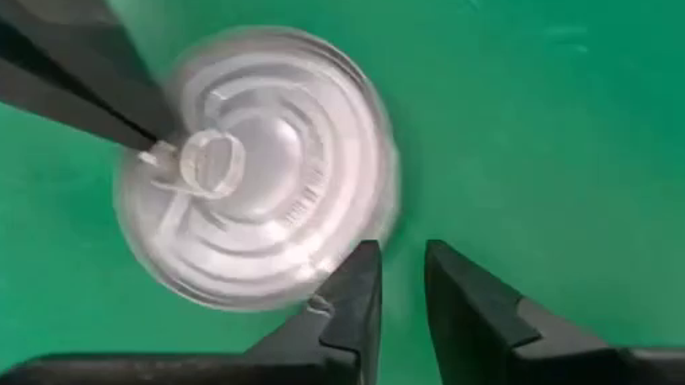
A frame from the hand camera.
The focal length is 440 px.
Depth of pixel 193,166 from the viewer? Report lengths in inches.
5.3 inches

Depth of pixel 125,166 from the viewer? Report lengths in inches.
6.1 inches

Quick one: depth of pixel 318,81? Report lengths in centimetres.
14.1 centimetres

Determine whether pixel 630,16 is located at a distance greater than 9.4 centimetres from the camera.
yes

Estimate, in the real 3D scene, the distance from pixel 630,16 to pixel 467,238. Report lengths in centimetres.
9.6 centimetres

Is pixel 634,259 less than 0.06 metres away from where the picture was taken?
no

